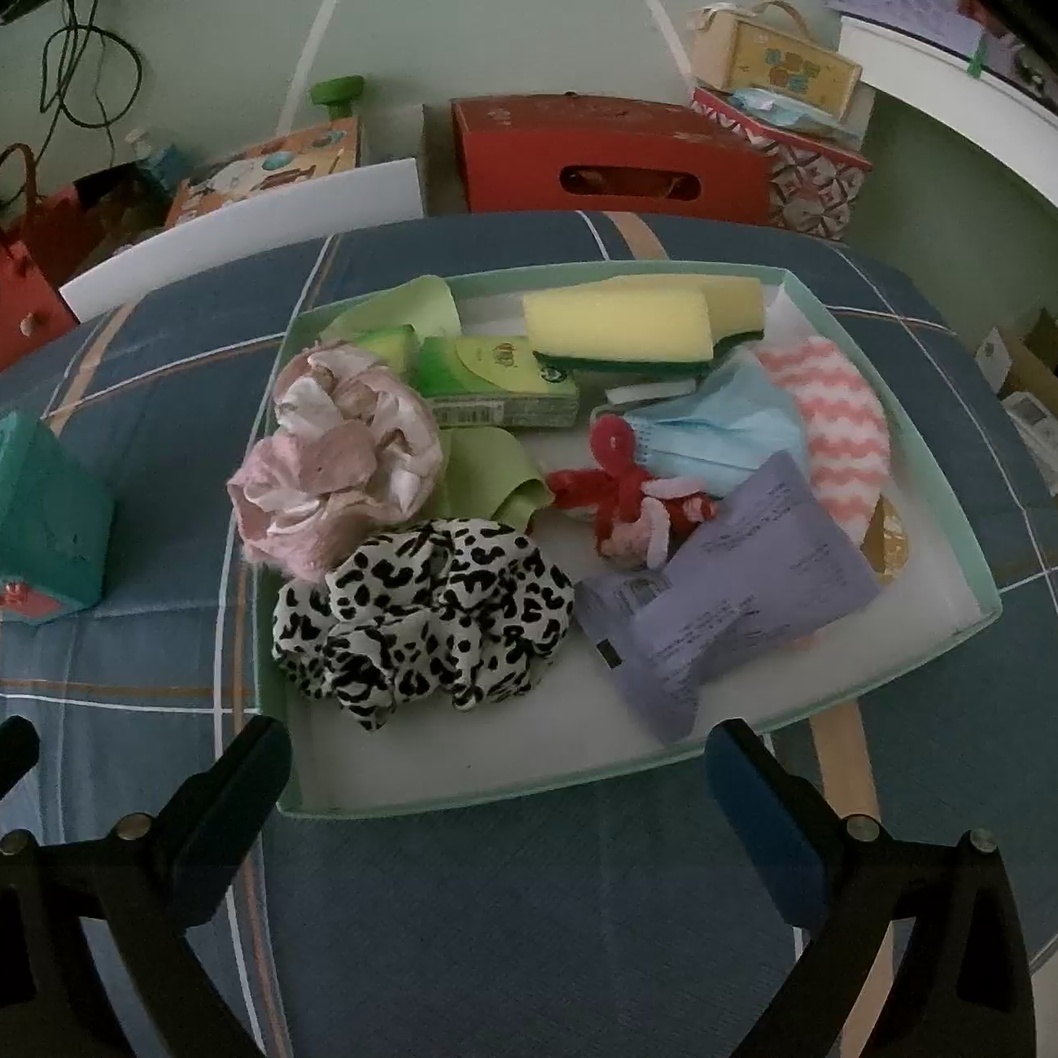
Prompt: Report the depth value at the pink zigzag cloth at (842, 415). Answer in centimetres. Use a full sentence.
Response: From the viewpoint of this photo, the pink zigzag cloth at (842, 415) is 17.1 centimetres away.

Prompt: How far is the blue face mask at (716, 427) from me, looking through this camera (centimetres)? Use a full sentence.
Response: From where the picture was taken, the blue face mask at (716, 427) is about 17.0 centimetres away.

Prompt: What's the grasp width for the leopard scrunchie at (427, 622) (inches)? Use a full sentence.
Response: In reality, the leopard scrunchie at (427, 622) is 2.0 inches wide.

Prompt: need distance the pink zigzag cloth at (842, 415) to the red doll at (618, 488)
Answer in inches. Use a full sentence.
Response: The red doll at (618, 488) lies at a distance from the pink zigzag cloth at (842, 415) of about 4.6 inches.

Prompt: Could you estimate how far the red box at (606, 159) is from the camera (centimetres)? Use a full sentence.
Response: In this image, the depth of the red box at (606, 159) is roughly 35.2 centimetres.

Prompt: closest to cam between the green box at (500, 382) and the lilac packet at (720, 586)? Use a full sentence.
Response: Of the green box at (500, 382) and the lilac packet at (720, 586), the camera is closer to the lilac packet.

